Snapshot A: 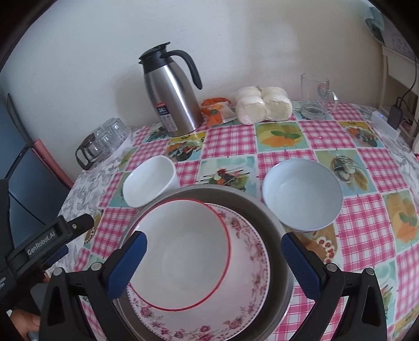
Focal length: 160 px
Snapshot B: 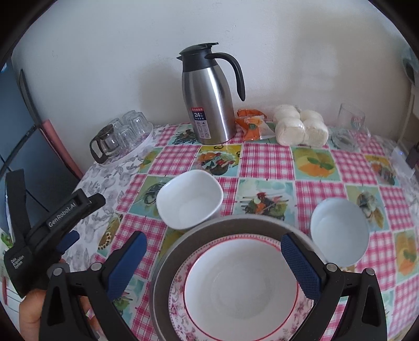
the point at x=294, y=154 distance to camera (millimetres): 352
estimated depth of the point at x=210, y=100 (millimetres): 351
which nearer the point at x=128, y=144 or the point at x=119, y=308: point at x=119, y=308
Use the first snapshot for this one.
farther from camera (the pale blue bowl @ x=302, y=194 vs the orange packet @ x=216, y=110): orange packet
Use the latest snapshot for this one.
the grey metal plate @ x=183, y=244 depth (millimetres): 213
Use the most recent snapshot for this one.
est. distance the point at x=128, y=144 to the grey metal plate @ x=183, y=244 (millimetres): 449
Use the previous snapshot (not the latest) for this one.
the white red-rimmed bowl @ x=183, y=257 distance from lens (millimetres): 186
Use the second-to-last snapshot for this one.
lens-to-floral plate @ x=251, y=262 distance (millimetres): 160
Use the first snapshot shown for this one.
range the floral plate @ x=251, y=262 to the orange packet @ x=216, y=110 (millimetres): 381
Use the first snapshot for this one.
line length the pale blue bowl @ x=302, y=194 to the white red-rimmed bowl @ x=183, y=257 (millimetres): 186
